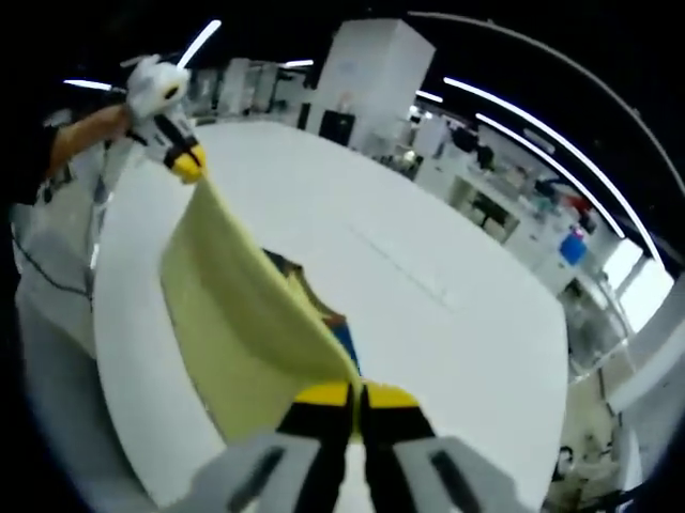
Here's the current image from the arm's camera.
1. Is it the bench at <450, 342> or the yellow cloth at <240, 321> that's farther from the camera? Tell me briefly.
That's the bench.
2. The yellow cloth at <240, 321> to point <317, 294>, how far? Use millimeters. Tell me briefly.
The distance is about 190 millimetres.
3. What distance separates point <533, 299> from the camera? Use millimeters. Tell me briefly.
It's about 587 millimetres away.
4. Which of point <456, 136> and point <260, 103> is the camera farther from? Tell me briefly.
Point <260, 103>, it's more distant.
5. how much farther is point <317, 294> compared to point <173, 314>
Use millimeters. Tell me briefly.
I'd say 127 millimetres.
6. What is the depth value of point <233, 333>? Use millimeters. Tell me briefly.
Close to 170 millimetres.
7. Say the depth of point <255, 310>. Use millimeters. Tell me briefly.
About 158 millimetres.
